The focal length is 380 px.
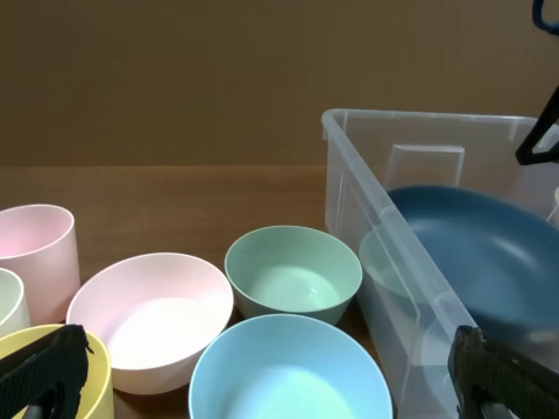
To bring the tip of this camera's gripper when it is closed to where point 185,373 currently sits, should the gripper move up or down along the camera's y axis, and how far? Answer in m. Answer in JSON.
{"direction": "down", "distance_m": 0.075}

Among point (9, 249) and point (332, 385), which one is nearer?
point (332, 385)

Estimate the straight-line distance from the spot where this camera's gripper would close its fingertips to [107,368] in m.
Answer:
0.133

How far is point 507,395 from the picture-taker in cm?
7.4

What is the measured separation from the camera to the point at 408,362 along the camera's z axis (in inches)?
9.60

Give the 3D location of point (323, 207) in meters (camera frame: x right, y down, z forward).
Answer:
(0.058, -0.002, 0.512)

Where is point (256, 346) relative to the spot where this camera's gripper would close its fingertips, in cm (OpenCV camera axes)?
(-1.3, 6.4, 17.5)

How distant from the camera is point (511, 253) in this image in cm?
38.4

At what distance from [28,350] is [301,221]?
410 mm

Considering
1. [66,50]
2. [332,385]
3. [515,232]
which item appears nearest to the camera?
[332,385]

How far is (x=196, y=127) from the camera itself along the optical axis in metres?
0.578

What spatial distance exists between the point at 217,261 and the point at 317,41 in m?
0.350

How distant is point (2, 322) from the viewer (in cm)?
20.4

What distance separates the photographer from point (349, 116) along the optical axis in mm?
440

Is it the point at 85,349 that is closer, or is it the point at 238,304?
the point at 85,349

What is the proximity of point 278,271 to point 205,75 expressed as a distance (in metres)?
0.320

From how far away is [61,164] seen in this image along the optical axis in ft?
1.882

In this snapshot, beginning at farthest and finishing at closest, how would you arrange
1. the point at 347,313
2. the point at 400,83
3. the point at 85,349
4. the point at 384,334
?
1. the point at 400,83
2. the point at 347,313
3. the point at 384,334
4. the point at 85,349

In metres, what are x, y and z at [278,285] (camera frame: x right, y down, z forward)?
(-0.001, 0.074, 0.369)

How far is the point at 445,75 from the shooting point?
59.5cm

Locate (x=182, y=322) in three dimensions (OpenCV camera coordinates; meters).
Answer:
(-0.082, 0.096, 0.317)

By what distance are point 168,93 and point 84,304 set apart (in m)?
0.360

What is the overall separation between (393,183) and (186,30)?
34.2cm

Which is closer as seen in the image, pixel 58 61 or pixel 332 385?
pixel 332 385

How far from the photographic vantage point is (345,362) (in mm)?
260

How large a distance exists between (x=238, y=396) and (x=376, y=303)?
5.00 inches

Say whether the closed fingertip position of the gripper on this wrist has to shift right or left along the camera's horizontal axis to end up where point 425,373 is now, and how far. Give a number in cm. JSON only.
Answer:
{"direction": "right", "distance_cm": 8.5}
